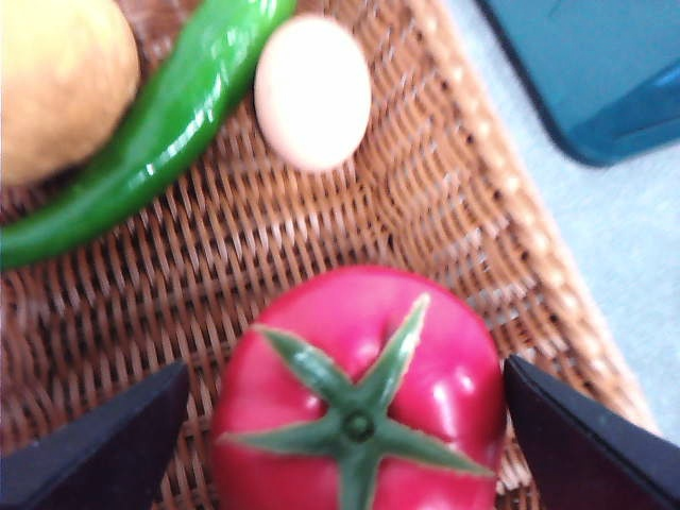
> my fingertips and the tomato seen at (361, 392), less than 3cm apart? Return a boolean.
True
